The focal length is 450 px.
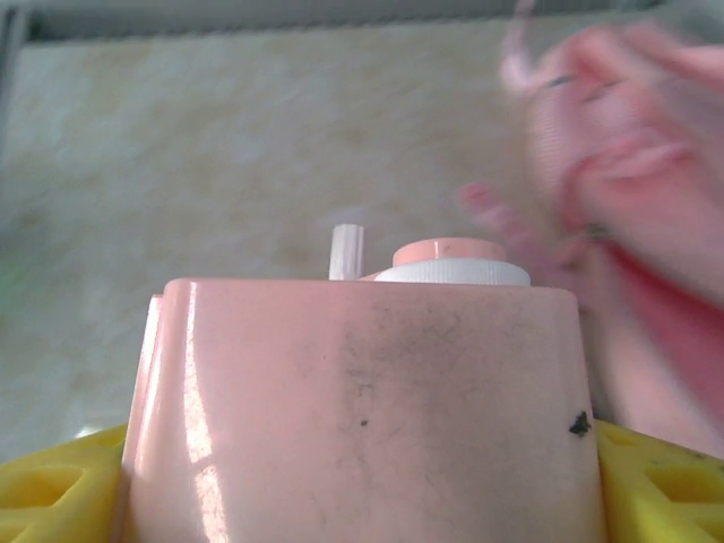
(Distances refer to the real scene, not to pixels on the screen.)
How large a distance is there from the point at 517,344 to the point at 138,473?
0.196ft

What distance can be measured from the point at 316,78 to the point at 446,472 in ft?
1.34

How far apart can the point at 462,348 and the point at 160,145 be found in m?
0.35

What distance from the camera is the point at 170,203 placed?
0.32 metres

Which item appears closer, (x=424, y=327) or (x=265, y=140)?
(x=424, y=327)

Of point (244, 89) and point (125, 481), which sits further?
point (244, 89)

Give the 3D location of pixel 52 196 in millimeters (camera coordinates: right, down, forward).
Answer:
(-218, -56, 310)

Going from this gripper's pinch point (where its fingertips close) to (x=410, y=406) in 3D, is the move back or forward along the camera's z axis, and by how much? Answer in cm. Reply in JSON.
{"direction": "back", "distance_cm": 2.9}

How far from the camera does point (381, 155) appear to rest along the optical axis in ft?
1.19

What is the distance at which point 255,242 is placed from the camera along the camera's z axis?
0.30 meters

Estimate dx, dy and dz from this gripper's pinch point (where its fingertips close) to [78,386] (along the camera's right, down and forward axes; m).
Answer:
(-0.157, 0.025, 0.150)

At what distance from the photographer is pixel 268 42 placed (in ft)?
1.43

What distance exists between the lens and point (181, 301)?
0.07 m

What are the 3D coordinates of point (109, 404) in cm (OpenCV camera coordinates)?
(-13.8, 7.0, 24.0)

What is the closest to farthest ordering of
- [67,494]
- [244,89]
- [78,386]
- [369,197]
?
[67,494], [78,386], [369,197], [244,89]

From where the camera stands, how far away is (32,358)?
0.25 metres

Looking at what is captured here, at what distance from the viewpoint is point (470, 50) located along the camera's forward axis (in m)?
0.46

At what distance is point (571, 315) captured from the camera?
0.241ft

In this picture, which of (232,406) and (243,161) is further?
(243,161)

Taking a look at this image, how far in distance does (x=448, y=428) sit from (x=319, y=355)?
0.84 inches

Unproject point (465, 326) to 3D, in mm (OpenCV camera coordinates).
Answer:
(16, 8, 69)

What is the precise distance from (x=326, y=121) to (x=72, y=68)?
0.23 meters

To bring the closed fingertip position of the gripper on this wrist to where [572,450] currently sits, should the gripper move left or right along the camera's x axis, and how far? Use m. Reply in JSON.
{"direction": "right", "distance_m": 0.030}

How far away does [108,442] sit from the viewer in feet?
0.24

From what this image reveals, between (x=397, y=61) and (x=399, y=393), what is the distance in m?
0.44

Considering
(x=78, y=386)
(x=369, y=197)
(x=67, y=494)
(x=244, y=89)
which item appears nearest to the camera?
(x=67, y=494)

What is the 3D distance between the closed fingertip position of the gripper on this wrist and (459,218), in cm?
26.4
